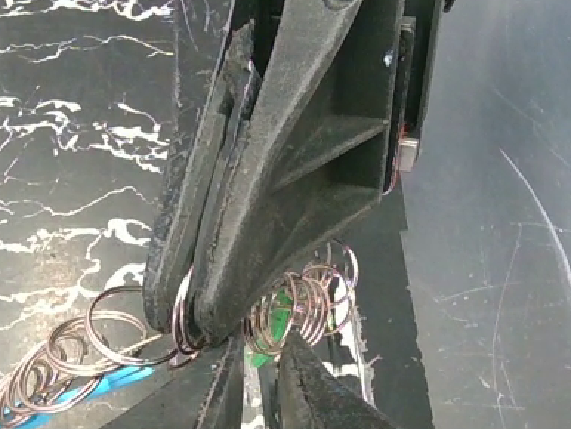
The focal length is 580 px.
> For the log: distance between the surface at (190, 176) and the surface at (290, 250)? Roughly is fine.
4 cm.
> For the log: distance between the surface at (503, 410) and the surface at (33, 2)? Roughly is fine.
54 cm.
> For the log: distance between the surface at (185, 336) and the surface at (200, 34)? Roughly is fine.
7 cm.
> Please identify which of the surface at (33, 2) and the surface at (290, 250) is nearest the camera.
The surface at (290, 250).
> What's the distance from my viewpoint to the surface at (190, 176)? Roughly is fine.
12 cm.
> Am I right that the surface at (422, 349) is closer to the camera than the surface at (200, 34), or not? Write 1 for yes and 0 for no.
0
